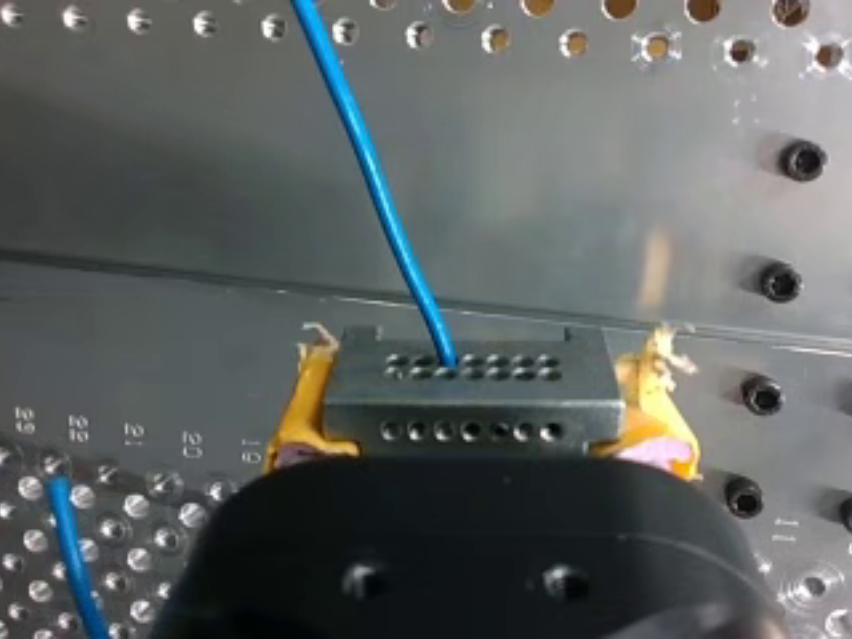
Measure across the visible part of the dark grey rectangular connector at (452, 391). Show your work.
Physical span: about 4.2 cm
Edge pixels: (328, 391), (616, 391)
Apparent span = 616 - 328 = 288 px
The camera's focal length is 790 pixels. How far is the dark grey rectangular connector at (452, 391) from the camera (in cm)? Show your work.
Distance = focal length * physical span / apparent span = 790 * 4.2 / 288 = 11.5 cm
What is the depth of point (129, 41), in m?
0.22
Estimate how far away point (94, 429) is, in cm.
26.0
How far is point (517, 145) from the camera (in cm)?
21.0
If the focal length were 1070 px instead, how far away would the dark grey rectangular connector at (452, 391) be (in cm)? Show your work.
Distance = focal length * physical span / apparent span = 1070 * 4.2 / 288 = 15.6 cm
